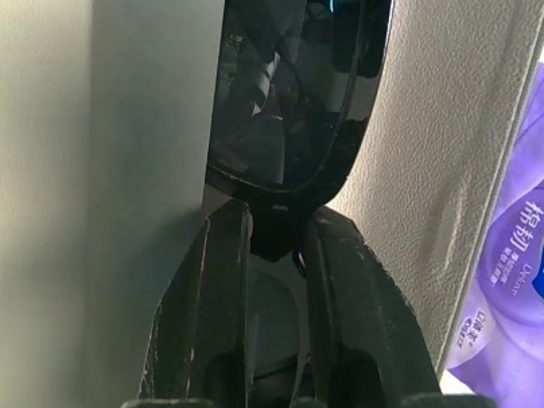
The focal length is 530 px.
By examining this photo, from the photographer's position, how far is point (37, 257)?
13.1 centimetres

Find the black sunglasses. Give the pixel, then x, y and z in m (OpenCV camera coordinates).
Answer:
[299, 55], at (0.006, -0.030, 0.109)

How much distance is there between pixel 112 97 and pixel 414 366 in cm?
7.8

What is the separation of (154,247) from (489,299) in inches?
5.21

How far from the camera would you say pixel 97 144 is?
119mm

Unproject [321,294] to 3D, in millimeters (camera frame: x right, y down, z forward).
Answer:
(8, 16, 94)

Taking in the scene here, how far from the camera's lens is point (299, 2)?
0.346 feet

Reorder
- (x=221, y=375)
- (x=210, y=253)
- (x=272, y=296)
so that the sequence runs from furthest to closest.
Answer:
(x=272, y=296) → (x=210, y=253) → (x=221, y=375)

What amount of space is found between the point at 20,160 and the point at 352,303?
0.08 metres

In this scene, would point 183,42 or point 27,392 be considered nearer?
point 183,42

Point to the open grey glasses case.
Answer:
(147,55)

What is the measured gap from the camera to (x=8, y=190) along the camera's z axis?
0.395 ft

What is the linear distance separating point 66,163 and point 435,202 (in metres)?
0.10

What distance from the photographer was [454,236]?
13.9 cm

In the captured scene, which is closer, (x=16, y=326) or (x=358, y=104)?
(x=358, y=104)

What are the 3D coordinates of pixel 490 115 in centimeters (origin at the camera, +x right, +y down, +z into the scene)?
(5.0, -2.1, 12.7)

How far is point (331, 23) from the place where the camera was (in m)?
0.10

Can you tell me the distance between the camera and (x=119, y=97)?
0.11 meters

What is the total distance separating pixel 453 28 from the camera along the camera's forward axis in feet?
0.44
